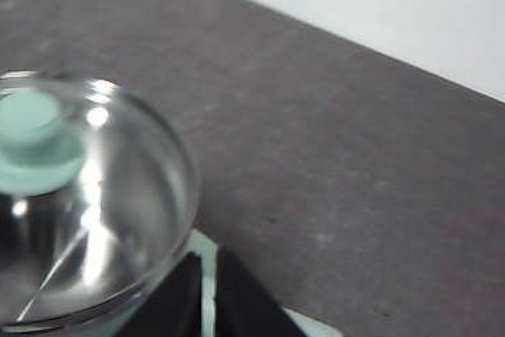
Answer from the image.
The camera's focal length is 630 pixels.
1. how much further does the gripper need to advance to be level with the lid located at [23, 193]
5.6 inches
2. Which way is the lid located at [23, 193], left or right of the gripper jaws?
left
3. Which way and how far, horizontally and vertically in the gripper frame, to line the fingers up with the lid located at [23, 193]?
left: 3.2 inches; down: 2.2 inches
